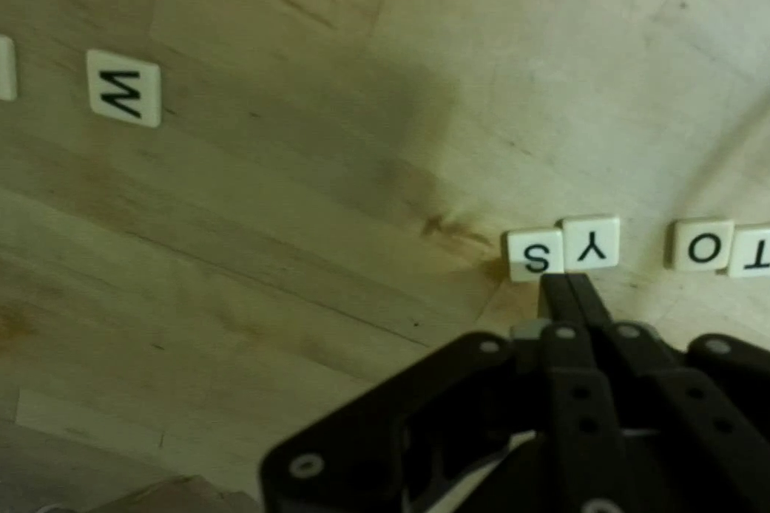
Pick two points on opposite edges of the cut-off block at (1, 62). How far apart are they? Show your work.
Actual span ≈ 1.9 cm
Opposite edges: (1, 34), (1, 99)
Span in pixels = 99 - 34 = 65 px
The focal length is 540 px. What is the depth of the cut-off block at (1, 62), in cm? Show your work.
Depth = focal length · actual span / span in pixels = 540 · 1.9 / 65 = 15.8 cm
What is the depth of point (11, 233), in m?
0.187
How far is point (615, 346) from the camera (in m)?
0.122
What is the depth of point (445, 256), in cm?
19.1
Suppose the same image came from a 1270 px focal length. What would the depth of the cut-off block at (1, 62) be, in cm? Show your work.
Depth = focal length · actual span / span in pixels = 1270 · 1.9 / 65 = 37.1 cm
